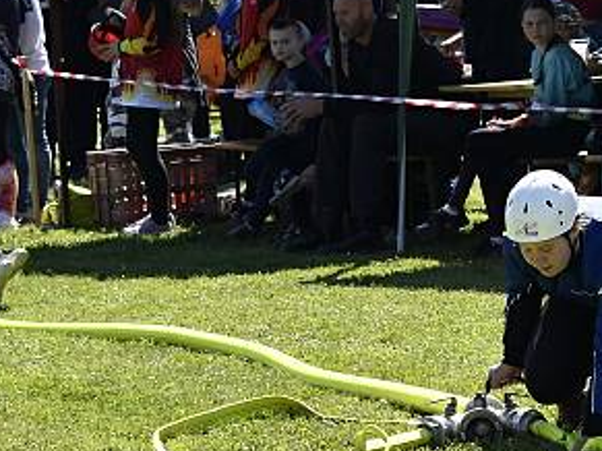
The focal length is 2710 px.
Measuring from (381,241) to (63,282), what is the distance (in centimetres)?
188

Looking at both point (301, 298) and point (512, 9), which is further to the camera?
point (512, 9)

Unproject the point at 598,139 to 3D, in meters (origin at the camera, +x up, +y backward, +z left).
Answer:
(0.46, -14.45, -1.59)

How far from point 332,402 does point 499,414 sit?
1.29m

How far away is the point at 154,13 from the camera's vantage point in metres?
16.8

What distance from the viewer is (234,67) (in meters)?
16.7

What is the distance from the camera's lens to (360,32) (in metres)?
15.4

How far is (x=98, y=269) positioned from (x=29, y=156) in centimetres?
265

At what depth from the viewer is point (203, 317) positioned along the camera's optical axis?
1285 cm

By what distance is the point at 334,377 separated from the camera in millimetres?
10497

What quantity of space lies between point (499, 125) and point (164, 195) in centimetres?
286

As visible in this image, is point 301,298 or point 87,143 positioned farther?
point 87,143

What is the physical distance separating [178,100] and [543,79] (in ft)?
10.6

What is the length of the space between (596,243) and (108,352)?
369 cm

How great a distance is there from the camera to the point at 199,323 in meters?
12.6

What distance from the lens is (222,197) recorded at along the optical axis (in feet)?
57.6

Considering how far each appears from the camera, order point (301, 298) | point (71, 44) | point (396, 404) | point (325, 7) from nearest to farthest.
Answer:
point (396, 404) < point (301, 298) < point (325, 7) < point (71, 44)

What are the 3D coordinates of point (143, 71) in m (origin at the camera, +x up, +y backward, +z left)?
(0.96, -16.85, 0.97)

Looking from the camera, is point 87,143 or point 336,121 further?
point 87,143

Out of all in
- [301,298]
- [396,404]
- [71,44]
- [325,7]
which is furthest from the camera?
[71,44]

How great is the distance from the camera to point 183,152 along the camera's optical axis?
17320 mm

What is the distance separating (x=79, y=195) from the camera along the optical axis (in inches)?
692

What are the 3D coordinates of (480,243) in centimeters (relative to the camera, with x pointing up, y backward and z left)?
(-10, -1518, -101)
